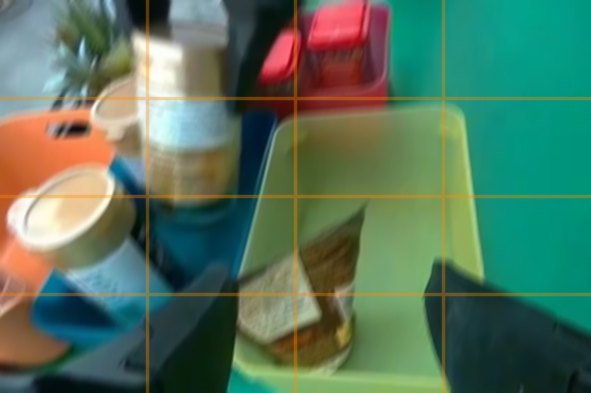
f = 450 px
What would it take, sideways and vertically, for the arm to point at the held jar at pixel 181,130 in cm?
7.0 to the left, 1.2 up
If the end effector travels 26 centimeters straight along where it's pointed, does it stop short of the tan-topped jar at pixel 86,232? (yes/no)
No
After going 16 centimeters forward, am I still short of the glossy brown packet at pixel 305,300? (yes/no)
No
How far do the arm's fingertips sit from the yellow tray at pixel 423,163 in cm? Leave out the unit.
26.7
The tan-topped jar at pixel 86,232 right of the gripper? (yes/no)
No
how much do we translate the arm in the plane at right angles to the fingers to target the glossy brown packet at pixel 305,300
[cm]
0.1 to the left, 7.2 down
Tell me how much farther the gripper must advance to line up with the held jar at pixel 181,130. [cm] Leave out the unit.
14.9
